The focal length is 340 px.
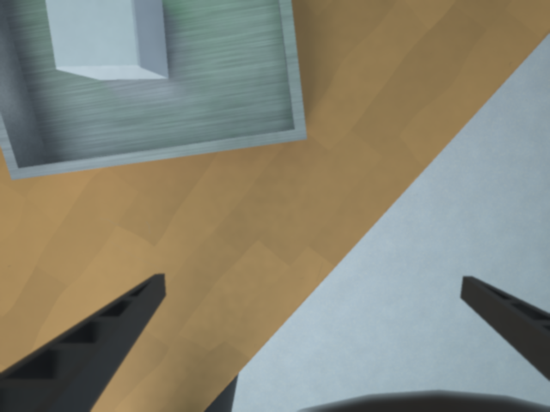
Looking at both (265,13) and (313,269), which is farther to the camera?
(313,269)

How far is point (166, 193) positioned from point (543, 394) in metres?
1.65

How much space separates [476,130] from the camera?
103.7cm

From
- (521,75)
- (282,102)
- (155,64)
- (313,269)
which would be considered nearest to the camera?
(155,64)

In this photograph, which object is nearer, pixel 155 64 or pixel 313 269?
pixel 155 64

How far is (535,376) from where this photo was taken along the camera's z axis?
1236 millimetres

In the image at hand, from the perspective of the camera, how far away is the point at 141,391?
0.26m

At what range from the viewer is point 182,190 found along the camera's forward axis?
21.9cm

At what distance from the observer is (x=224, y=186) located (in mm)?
217

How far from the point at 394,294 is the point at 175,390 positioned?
1.06 m

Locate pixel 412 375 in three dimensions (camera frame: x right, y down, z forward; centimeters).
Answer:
(51.1, 63.3, 125.0)

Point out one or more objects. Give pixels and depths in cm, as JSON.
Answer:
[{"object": "cube", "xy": [109, 38], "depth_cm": 15.7}, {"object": "tray", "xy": [140, 114], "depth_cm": 20.5}]

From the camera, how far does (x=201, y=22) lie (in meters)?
0.19

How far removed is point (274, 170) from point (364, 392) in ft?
4.38

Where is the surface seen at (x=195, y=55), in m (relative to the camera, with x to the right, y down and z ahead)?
(-0.047, -0.088, 0.196)

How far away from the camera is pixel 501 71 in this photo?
0.20 metres

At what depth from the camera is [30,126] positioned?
202 mm
